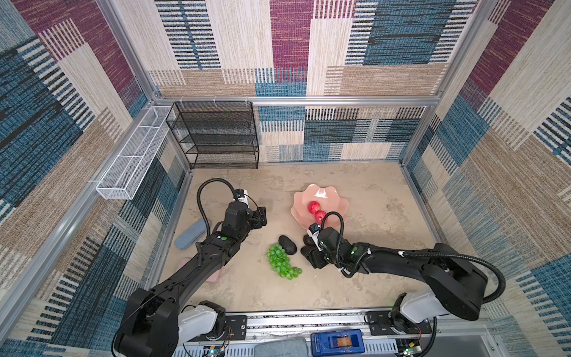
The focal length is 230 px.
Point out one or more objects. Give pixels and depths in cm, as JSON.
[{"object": "white wire mesh basket", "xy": [120, 179], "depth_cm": 71.8}, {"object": "grey pad on rail", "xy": [297, 347], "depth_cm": 68.8}, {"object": "blue box on rail", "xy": [349, 341], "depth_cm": 67.3}, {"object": "black wire mesh shelf", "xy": [213, 134], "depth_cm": 112.3}]
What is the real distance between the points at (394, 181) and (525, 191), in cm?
54.8
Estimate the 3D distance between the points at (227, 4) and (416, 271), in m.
0.918
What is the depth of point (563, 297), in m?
0.552
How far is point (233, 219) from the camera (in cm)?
63.5
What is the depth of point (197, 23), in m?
0.753
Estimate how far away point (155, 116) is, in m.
0.944
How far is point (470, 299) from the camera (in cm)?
43.7
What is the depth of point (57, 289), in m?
0.554
